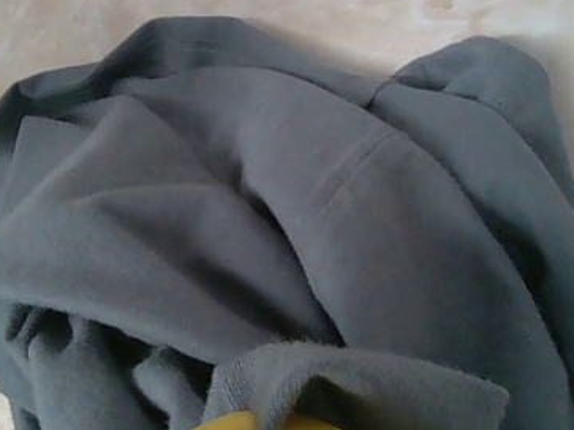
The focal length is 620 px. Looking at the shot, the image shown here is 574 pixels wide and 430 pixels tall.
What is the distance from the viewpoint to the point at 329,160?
211 mm

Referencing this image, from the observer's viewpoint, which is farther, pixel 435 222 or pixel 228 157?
pixel 228 157

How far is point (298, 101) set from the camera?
0.251 meters

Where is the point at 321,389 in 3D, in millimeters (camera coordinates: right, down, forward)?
(5, 25, 89)

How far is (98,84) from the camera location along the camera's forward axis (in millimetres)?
374

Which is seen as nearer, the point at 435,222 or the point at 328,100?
the point at 435,222

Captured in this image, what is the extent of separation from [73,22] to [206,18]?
16.9 centimetres

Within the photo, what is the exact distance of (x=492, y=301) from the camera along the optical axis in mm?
177

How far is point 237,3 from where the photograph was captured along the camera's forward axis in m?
0.367

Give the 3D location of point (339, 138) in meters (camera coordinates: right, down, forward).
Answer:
(0.018, -0.027, 0.218)

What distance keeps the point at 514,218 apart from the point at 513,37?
107 millimetres

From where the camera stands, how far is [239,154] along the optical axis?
0.253 m

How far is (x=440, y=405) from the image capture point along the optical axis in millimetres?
94

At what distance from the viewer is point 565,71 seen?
244 mm

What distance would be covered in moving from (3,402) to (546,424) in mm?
281

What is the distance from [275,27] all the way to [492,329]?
8.81 inches

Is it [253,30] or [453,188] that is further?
[253,30]

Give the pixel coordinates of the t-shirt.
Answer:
(304,206)
